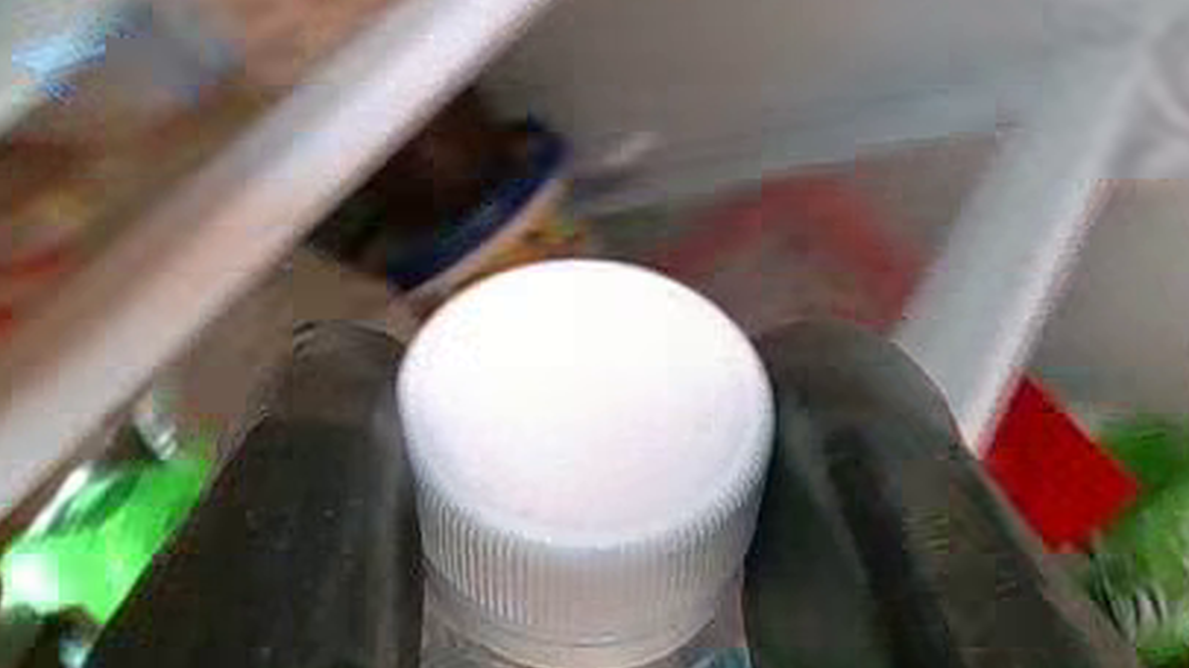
Question: Can I get the width of the round white lid at (587, 408) (millimeters)? Number only.
Answer: 24

Question: What's the distance from my viewpoint to the round white lid at (587, 408) (millimeters)? Number only.
Answer: 84

